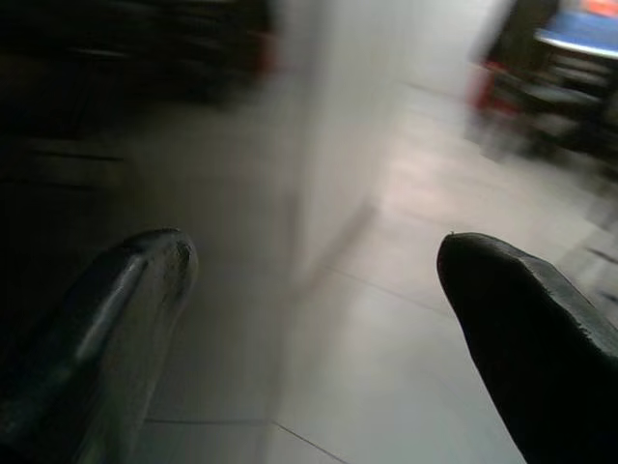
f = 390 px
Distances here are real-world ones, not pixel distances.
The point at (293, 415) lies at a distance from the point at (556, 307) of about 89 cm.
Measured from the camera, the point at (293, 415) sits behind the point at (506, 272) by 78 cm.
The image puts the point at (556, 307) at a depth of 6 cm.
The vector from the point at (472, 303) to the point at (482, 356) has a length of 1 cm.
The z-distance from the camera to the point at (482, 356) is 8 cm.
